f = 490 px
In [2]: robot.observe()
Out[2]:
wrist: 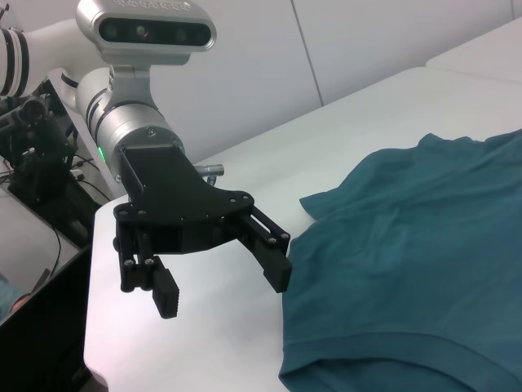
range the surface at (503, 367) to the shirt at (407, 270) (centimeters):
11.5
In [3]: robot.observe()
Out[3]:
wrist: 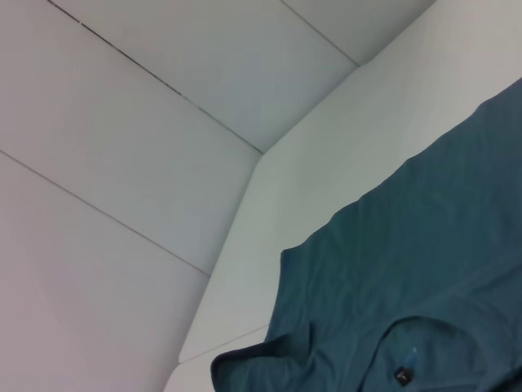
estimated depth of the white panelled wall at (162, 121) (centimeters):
121.5
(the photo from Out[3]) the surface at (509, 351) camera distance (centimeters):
35.4
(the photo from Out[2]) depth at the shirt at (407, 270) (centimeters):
39.8
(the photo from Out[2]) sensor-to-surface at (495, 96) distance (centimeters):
63.9
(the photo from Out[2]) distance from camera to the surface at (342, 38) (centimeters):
87.0
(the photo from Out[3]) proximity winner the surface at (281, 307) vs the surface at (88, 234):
surface at (281, 307)
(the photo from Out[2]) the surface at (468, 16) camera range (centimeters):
89.9
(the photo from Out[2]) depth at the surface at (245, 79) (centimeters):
85.9
